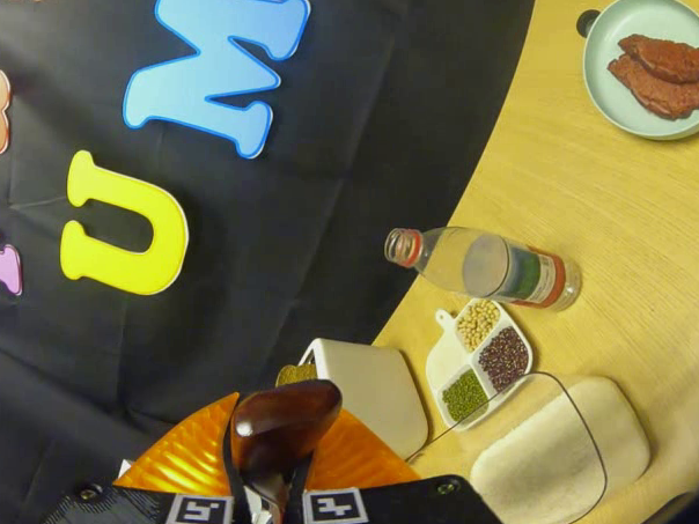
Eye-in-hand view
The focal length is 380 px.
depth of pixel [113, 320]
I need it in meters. about 0.737 meters
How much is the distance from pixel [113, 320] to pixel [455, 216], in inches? about 30.5 inches
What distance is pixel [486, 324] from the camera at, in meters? about 0.440 meters
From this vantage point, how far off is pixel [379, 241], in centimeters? about 68.4 centimeters
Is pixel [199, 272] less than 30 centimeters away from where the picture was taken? no
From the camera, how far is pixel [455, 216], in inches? about 23.2 inches
